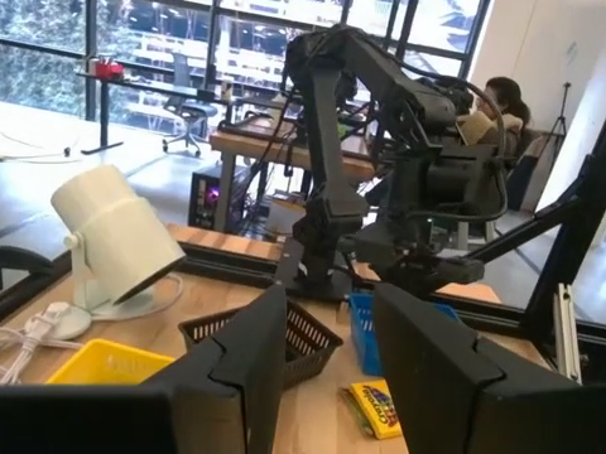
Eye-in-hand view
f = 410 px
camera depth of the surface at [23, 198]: 286.3 centimeters
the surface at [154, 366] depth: 38.4 centimeters
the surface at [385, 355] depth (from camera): 9.6 centimeters
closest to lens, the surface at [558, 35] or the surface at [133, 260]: the surface at [133, 260]
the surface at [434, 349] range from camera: 7.1 centimeters
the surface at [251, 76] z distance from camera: 393.4 centimeters
